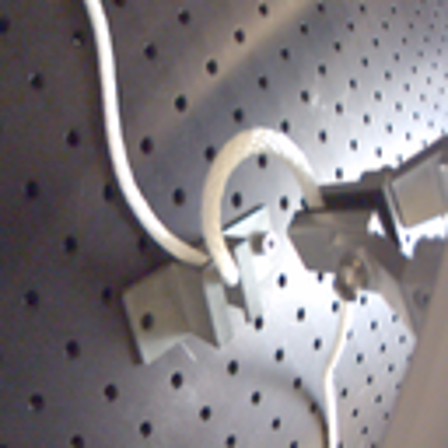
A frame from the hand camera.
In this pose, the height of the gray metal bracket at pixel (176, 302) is 0.030 m.
